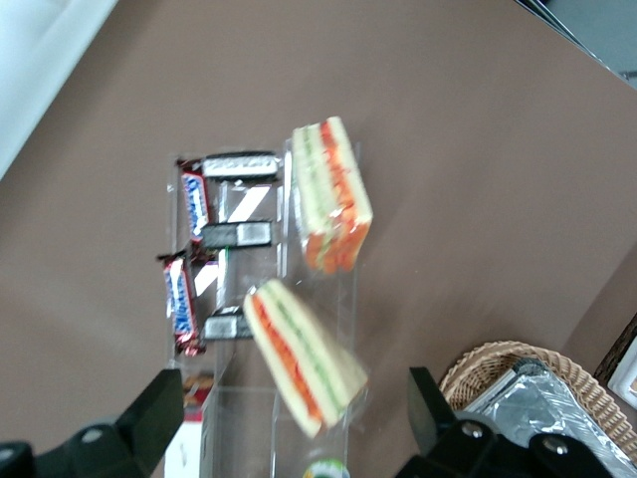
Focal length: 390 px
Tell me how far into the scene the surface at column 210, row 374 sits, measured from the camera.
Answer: approximately 0.532 m
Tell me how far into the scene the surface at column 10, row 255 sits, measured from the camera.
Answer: approximately 0.537 m
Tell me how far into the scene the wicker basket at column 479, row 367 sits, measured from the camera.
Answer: approximately 0.518 m
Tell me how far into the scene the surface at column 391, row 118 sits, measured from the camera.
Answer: approximately 0.537 m
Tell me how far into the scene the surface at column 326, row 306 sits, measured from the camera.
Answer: approximately 0.545 m
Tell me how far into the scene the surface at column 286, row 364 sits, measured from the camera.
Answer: approximately 0.329 m
